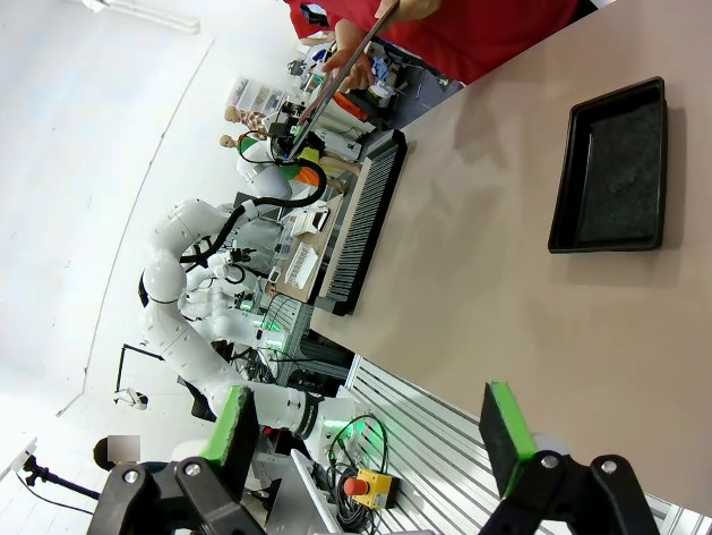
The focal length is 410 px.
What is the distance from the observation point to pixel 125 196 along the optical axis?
4.661m

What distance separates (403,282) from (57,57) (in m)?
5.886

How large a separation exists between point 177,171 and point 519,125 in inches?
203.14

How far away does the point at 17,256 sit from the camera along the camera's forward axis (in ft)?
13.333

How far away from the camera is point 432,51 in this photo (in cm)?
75.6

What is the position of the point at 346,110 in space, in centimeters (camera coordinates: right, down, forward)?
(-9.9, -172.3, 426.7)

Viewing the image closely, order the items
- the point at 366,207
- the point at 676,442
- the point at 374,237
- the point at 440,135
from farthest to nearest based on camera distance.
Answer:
the point at 366,207, the point at 374,237, the point at 440,135, the point at 676,442

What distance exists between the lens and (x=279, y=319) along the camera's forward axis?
8.327ft

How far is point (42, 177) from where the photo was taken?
13.451 feet

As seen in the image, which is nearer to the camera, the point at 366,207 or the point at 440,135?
the point at 440,135

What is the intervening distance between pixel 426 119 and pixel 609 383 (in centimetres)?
79.1

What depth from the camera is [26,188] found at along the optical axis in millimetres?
4015

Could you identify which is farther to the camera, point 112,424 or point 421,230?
point 112,424

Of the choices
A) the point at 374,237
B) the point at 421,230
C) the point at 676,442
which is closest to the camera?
the point at 676,442

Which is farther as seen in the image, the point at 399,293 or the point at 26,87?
the point at 26,87

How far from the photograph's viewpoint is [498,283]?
50.5cm

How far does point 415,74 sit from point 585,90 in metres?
4.281

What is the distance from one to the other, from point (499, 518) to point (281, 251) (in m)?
3.031

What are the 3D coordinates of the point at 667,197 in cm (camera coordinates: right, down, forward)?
(29.1, -6.7, 30.0)

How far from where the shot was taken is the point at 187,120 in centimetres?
484.8

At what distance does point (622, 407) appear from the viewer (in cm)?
28.1

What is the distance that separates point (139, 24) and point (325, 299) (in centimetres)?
549.9

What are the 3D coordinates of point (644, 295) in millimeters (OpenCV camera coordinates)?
(255, 23, 298)
